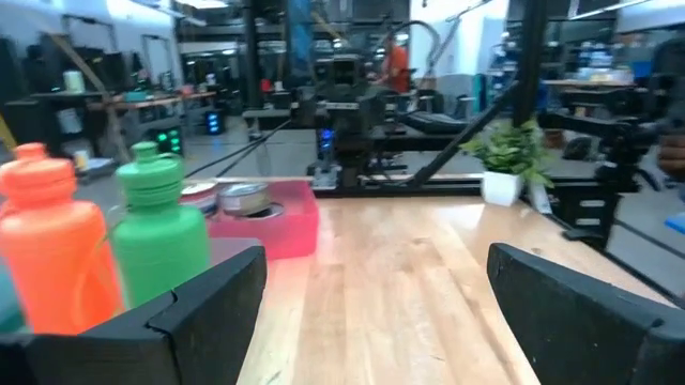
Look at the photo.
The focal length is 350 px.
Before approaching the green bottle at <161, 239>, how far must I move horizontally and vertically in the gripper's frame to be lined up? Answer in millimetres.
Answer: 153 mm to the left, 67 mm down
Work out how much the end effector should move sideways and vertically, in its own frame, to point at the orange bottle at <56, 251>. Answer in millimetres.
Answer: 250 mm to the left, 85 mm down
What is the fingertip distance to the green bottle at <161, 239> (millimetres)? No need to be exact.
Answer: 220 mm
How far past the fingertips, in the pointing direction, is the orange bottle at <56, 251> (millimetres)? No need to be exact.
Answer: 154 mm
